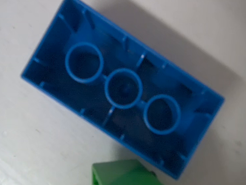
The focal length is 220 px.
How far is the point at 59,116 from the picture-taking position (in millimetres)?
99

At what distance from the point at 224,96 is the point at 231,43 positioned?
22mm

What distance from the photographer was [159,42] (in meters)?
0.10

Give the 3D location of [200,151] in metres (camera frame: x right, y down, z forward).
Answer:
(0.036, 0.025, 0.099)

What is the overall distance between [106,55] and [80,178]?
0.05 metres

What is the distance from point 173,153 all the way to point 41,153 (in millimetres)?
58

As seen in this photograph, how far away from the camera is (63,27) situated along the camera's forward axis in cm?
8.6

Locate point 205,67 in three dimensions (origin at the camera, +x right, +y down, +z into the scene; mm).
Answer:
(37, -10, 99)

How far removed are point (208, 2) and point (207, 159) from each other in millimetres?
65

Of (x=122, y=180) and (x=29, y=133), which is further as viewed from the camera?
(x=29, y=133)

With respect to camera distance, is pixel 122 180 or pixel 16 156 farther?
pixel 16 156

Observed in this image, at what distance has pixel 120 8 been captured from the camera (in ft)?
0.33

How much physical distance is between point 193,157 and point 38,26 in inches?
3.42

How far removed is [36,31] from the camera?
0.328ft

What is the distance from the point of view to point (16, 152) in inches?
3.89

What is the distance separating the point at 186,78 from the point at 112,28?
0.102 ft

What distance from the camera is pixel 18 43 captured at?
0.10 metres

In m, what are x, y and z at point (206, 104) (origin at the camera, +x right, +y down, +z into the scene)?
(0.032, 0.004, 0.084)

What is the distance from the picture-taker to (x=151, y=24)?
3.94 inches

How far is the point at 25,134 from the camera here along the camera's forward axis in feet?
0.33
